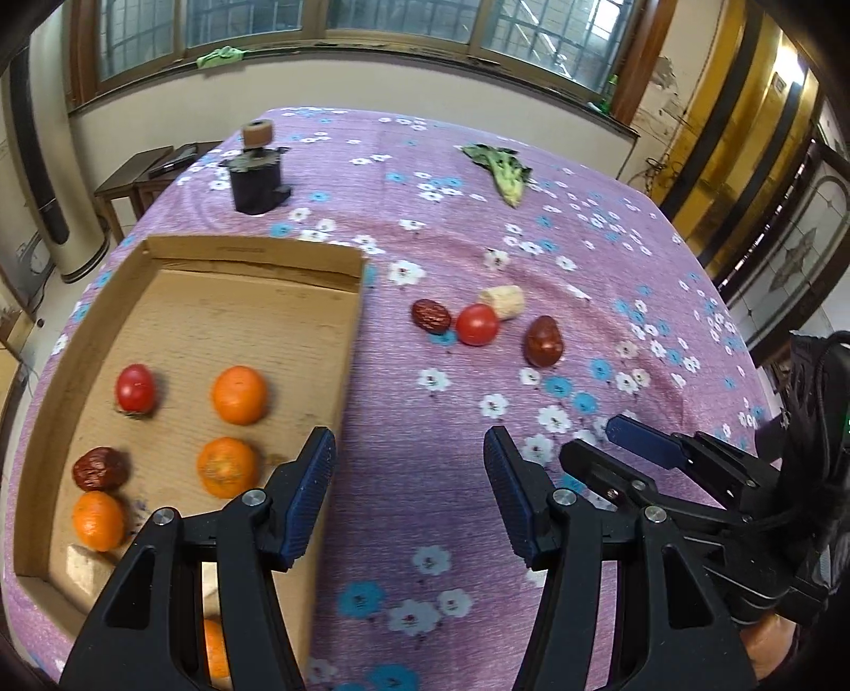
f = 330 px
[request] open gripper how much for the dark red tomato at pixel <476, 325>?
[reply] 0.032 m.
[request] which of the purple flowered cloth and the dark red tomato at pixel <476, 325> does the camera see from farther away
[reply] The dark red tomato.
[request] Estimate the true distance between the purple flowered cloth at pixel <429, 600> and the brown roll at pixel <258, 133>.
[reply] 0.386 m.
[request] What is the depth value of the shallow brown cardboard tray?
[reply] 0.213 m.
